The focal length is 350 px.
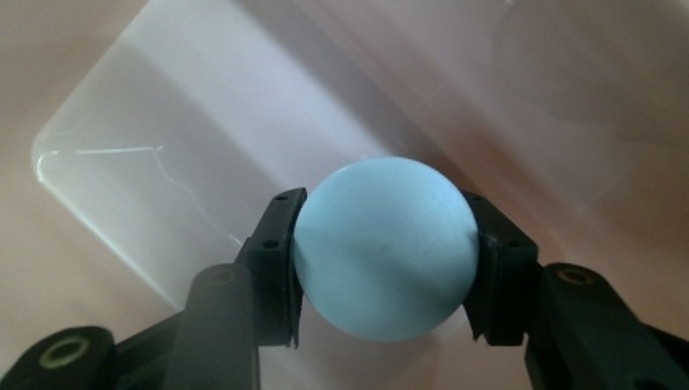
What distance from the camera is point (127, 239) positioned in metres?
0.17

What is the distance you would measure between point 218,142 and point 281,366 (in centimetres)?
11.5

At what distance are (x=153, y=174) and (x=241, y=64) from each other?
6.6 cm

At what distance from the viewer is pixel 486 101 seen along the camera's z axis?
15.4 centimetres

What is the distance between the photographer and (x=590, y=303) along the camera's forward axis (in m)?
0.06

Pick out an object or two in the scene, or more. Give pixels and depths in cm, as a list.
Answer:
- blue ball (384,244): 7.8 cm

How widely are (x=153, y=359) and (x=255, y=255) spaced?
0.03 meters

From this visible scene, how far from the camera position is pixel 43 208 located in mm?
170

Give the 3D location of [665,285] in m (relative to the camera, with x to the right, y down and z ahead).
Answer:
(0.149, 0.042, 0.162)

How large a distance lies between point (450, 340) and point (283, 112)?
5.28 inches

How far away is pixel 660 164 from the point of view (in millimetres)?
154

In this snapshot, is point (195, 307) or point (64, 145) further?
point (64, 145)

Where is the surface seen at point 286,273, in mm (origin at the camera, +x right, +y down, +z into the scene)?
(-12, 17, 76)

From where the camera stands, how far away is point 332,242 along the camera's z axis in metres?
0.08

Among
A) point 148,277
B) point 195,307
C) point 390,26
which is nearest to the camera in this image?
point 195,307

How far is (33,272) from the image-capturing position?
177 millimetres

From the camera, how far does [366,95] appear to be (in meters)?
0.15
